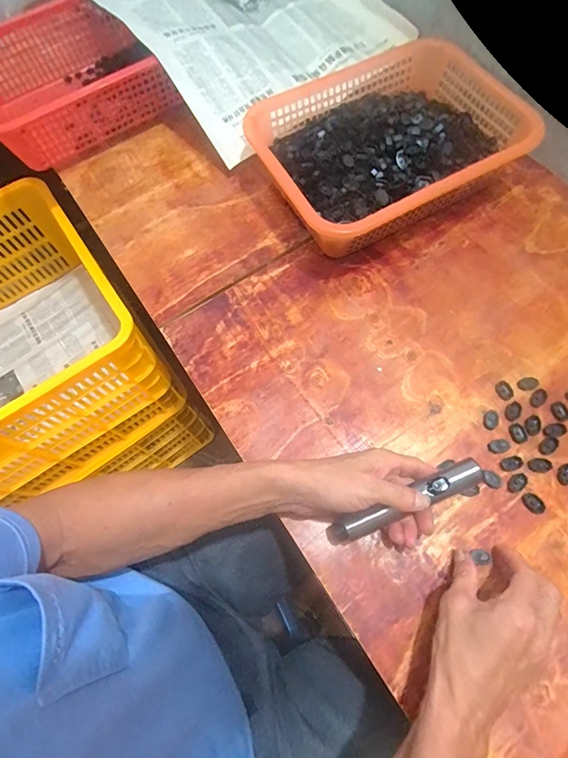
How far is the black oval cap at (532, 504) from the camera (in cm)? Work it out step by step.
Opposite edges: (524, 494), (543, 513)
Physical size ≈ 2.8 cm
Size in pixels = √((543 - 524)² + (513 - 494)²) = 27 px
Focal length ≈ 390 px
Depth = focal length × physical size / size in pixels = 390 × 2.8 / 27 = 40.4 cm
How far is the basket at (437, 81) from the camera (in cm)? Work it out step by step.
Opposite edges: (284, 200), (509, 89)
Physical size ≈ 35.1 cm
Size in pixels = √((509 - 284)² + (200 - 89)²) = 251 px
Depth = focal length × physical size / size in pixels = 390 × 35.1 / 251 = 54.5 cm
